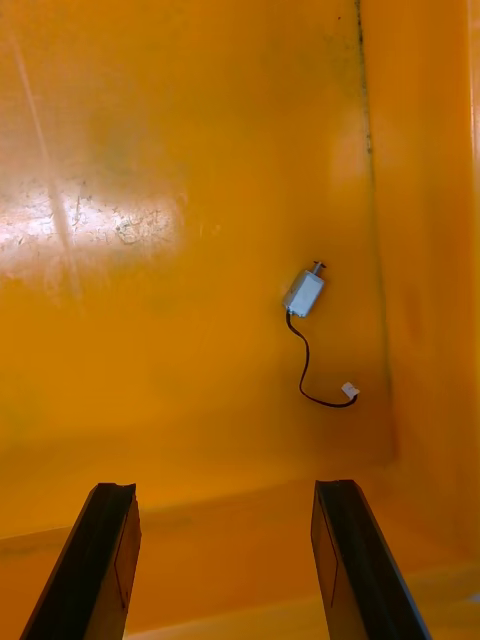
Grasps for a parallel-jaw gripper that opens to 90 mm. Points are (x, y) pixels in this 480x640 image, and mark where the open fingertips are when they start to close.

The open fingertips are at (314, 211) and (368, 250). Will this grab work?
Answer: No

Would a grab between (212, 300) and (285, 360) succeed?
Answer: No

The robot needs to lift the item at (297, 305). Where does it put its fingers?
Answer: [[276, 269], [331, 304]]

